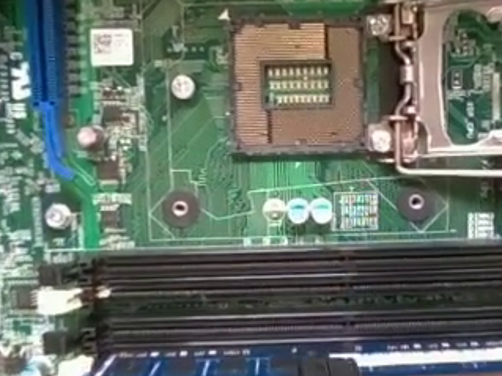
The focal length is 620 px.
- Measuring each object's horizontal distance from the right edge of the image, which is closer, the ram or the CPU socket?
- The CPU socket
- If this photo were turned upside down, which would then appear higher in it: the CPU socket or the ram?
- The ram
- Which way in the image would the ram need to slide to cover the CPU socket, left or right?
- Right
